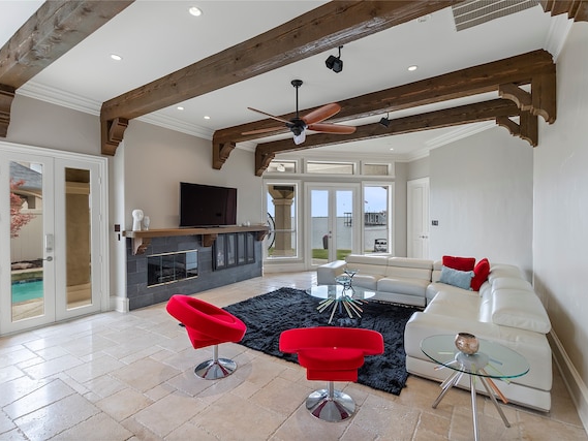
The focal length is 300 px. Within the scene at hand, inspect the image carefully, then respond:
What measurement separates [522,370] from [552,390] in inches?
42.8

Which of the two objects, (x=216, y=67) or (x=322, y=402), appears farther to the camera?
(x=216, y=67)

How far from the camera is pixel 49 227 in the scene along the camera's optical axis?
394 centimetres

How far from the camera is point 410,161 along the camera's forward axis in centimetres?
793

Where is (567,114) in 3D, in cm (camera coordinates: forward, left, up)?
(250, -231, 90)

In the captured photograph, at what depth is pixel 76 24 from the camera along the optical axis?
2.18m

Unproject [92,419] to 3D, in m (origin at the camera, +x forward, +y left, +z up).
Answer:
(2.11, 1.37, -1.36)

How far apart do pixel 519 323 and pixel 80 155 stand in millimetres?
5267

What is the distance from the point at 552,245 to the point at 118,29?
4496mm

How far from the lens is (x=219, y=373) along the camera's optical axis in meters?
2.68

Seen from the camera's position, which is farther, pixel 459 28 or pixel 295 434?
pixel 459 28

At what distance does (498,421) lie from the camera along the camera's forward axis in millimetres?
2005

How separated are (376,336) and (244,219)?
4.90m

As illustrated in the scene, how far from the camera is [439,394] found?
91.2 inches

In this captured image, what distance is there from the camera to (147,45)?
2.86 m

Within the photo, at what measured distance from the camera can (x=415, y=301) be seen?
14.5 feet

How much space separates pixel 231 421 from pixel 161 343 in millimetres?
1664

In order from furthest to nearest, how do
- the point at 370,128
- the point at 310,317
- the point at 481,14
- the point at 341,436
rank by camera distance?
the point at 370,128, the point at 310,317, the point at 481,14, the point at 341,436

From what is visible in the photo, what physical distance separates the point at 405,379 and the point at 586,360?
48.8 inches

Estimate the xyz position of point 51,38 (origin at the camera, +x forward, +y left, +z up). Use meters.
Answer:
(2.36, 1.84, 1.38)

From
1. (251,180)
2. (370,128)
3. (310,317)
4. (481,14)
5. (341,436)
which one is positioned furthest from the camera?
(251,180)

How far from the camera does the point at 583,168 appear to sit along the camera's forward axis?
209 cm
